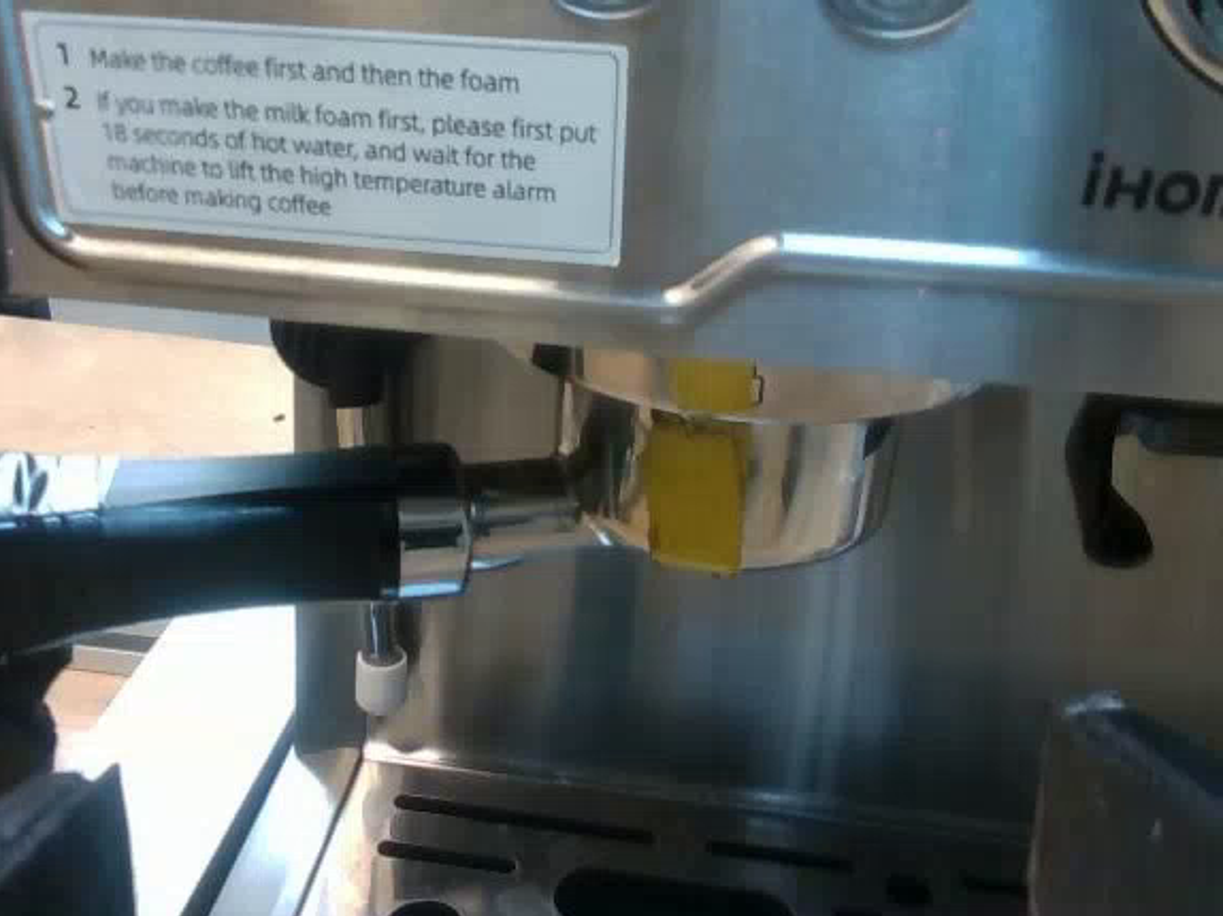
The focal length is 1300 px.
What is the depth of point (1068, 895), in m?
0.095
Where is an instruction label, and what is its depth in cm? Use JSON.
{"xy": [329, 139], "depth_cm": 15.3}
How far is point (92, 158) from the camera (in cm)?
15.9
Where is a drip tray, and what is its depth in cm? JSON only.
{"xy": [712, 895], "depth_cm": 30.8}
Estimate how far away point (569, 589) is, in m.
0.322
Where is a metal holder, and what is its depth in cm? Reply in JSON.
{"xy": [776, 480], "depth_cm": 21.7}
